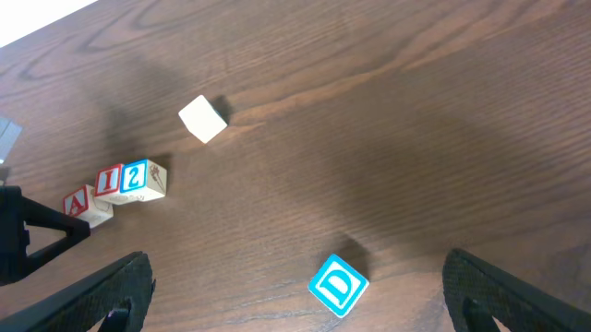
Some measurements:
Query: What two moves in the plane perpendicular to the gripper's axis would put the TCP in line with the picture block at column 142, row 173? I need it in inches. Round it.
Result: left 6 inches, then down 2 inches
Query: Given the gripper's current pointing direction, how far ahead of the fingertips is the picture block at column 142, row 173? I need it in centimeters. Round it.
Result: about 18 centimeters
